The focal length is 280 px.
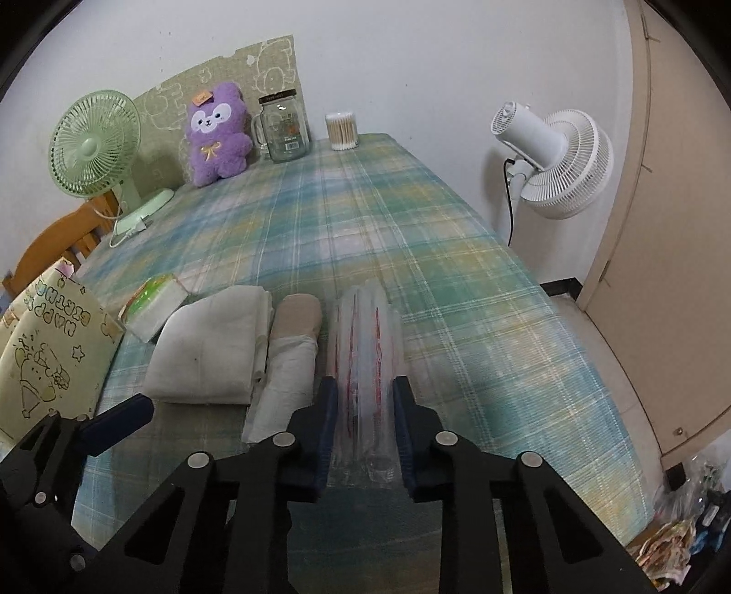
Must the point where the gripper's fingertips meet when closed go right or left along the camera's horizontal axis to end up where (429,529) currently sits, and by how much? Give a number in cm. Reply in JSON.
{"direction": "right", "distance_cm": 2.7}

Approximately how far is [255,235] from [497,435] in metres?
0.27

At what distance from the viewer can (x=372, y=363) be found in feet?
0.41

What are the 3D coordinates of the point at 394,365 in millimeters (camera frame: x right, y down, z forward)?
(14, 23, 127)

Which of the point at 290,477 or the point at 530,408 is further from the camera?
the point at 530,408

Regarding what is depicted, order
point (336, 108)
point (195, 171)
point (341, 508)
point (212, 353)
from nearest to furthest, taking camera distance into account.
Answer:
point (341, 508)
point (212, 353)
point (195, 171)
point (336, 108)

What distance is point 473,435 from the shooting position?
0.12 m

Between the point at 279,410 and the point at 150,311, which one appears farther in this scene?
the point at 150,311

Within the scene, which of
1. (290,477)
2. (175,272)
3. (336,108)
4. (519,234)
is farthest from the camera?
(519,234)

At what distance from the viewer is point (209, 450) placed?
123 millimetres

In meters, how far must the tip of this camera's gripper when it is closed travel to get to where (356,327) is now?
0.03

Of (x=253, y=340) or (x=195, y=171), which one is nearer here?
(x=253, y=340)

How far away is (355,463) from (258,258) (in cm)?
19.3

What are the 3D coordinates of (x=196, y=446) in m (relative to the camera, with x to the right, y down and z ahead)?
(-0.093, 0.073, 0.125)

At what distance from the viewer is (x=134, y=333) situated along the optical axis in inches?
5.91

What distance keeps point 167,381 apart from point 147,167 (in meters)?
0.68

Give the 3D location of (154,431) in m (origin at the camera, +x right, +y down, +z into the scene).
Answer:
(-0.132, 0.074, 0.131)

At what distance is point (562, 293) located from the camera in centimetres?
108.6

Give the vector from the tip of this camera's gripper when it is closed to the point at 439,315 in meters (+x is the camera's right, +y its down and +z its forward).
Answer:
(0.046, -0.036, 0.039)

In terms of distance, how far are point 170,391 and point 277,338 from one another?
0.08 meters

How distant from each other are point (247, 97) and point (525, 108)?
0.58m

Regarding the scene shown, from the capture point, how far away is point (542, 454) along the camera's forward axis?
10.2 cm

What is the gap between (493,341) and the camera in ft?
0.49

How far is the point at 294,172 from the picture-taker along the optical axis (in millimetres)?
401

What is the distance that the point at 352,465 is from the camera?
0.357 feet

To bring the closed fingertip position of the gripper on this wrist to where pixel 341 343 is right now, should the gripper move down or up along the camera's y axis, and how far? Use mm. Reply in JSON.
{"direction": "up", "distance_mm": 22}

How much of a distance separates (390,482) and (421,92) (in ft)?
2.29
